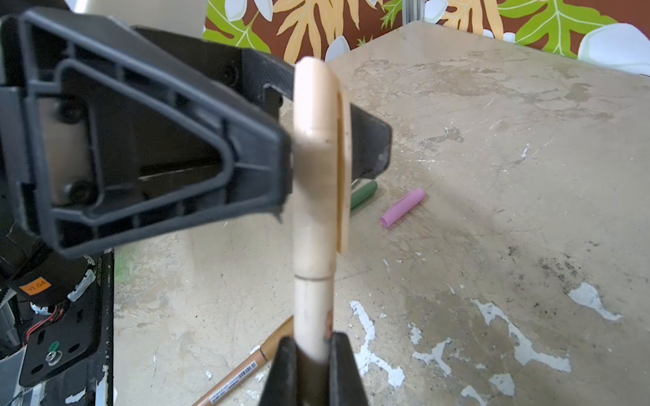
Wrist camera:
Operator: Give me the depth of the table located at x=537, y=188. Answer in a sentence.
Robot: The depth is 34.3 cm.
Operator: is the spot at pixel x=325, y=343 further away than 20 cm from cam
Robot: no
Operator: Find the distance between the spot at pixel x=273, y=346 and the camera. Answer in a sentence.
Robot: Its depth is about 27.5 cm.
Operator: How far does the spot at pixel x=150, y=327 lie from the point of view of this shot? Answer in a sentence.
Robot: The depth is 32.0 cm.
Operator: So how far is the spot at pixel x=325, y=343 from the table located at x=537, y=188? Tell me briefly.
Robot: 33.9 cm or so.
Operator: Estimate the distance that separates the spot at pixel x=606, y=398 and the spot at pixel x=273, y=346. Tell me briefly.
Robot: roughly 23.2 cm
Operator: camera to the spot at pixel x=460, y=67 longer than camera to the spot at pixel x=606, y=398?
Robot: yes
Operator: What's the z-distance of the spot at pixel x=567, y=275 from the camera? Tell me briefly.
Robot: Roughly 28.0 cm.
